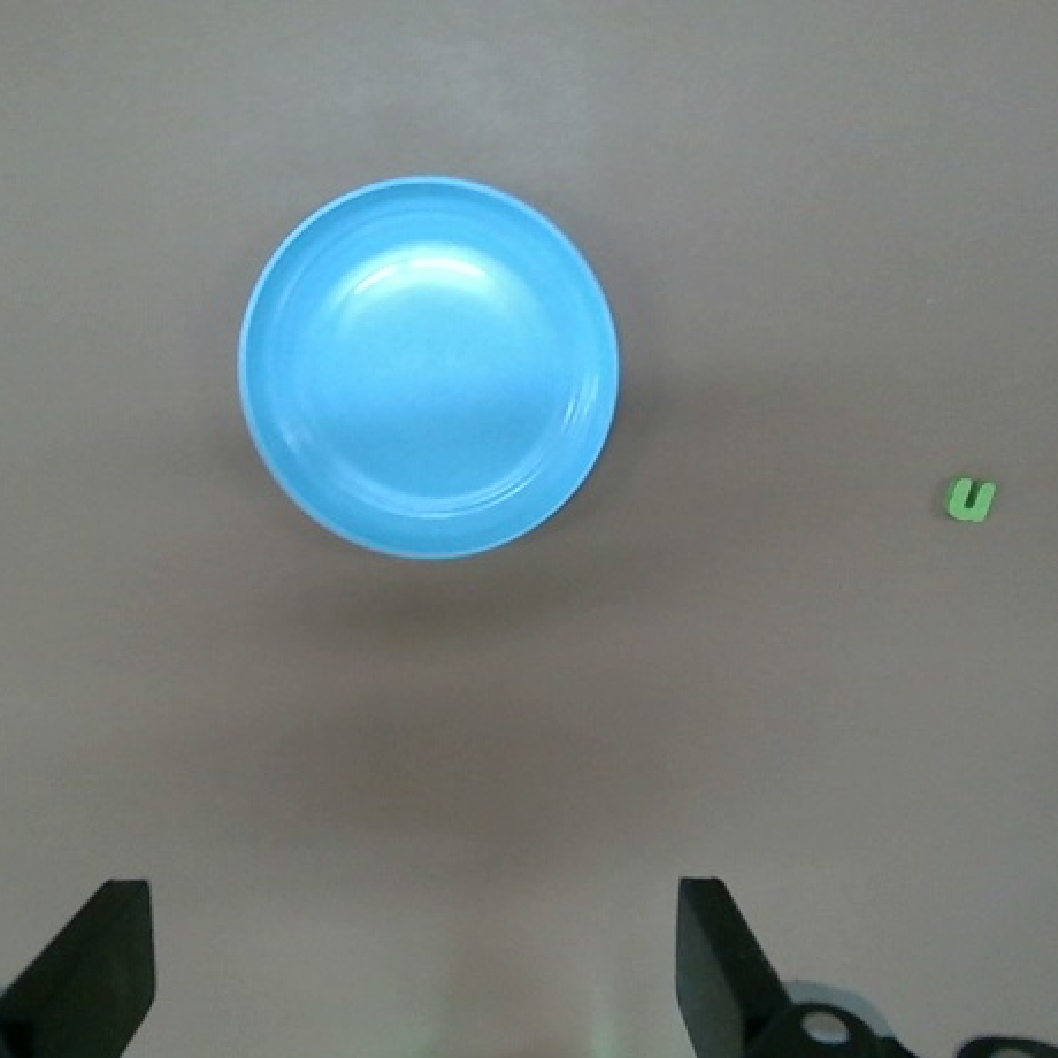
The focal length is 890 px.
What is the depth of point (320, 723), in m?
0.554
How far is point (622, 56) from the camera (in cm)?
43.4
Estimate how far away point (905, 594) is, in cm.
52.9
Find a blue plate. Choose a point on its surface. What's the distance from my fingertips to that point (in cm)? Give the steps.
Where the fingertips would meet: at (418, 899), depth ≈ 16.4 cm
Blue plate: at (431, 371), depth ≈ 47.9 cm
Forward = object depth - fingertip depth = 47.9 - 16.4 = 31.5 cm
Right of the fingertips ≈ -1.3 cm
Down from the fingertips ≈ -16.4 cm
Distance = sqrt(forward^2 + right^2 + down^2) = sqrt(31.5^2 + (-1.3)^2 + (-16.4)^2) = 35.5 cm
